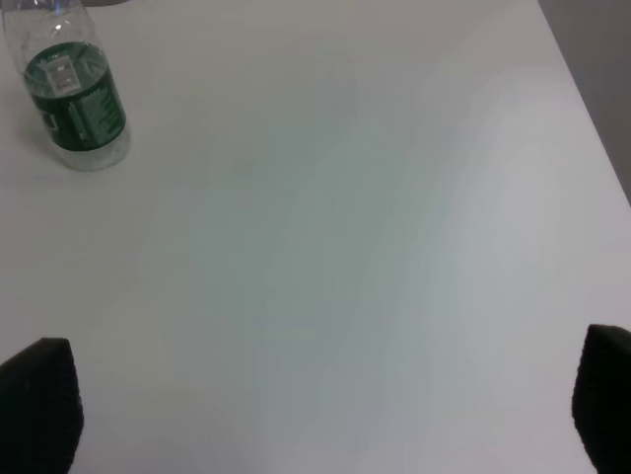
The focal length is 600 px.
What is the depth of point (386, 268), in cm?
41.3
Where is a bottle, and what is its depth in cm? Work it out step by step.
Position in the image: (74, 99)
Endpoints: (28, 93), (108, 63)
Size in pixels = sqrt((108 - 28)**2 + (93 - 63)**2) = 85 px
Actual size ~ 5.2 cm
Distance = focal length * actual size / size in pixels = 600 * 5.2 / 85 = 36.7 cm
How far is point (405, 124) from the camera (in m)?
0.51
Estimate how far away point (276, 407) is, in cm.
34.6
